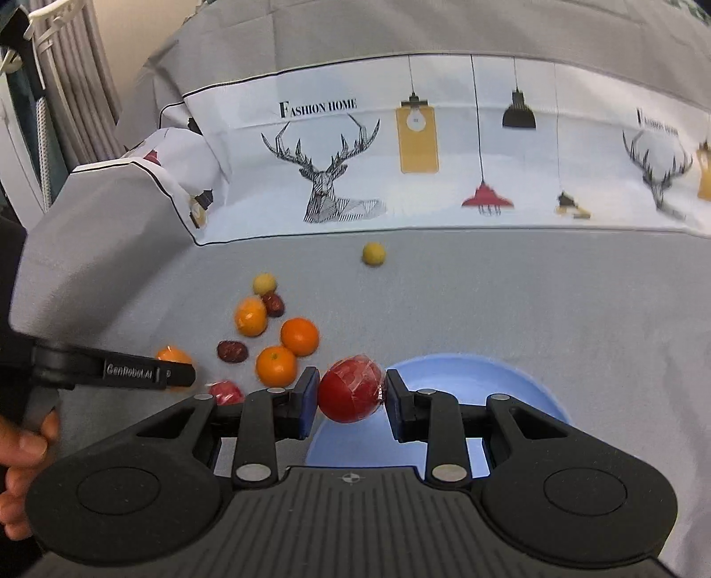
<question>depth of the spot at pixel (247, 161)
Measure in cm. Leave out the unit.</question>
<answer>51.1</answer>
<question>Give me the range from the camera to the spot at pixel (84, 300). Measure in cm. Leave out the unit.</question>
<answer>28.6</answer>
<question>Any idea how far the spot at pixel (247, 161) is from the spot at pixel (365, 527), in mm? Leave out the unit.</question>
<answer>567</answer>
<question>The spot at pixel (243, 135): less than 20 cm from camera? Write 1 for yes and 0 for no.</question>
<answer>0</answer>
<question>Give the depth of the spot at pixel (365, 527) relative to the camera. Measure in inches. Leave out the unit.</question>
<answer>1.8</answer>
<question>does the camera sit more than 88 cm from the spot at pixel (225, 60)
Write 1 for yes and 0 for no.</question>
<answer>0</answer>
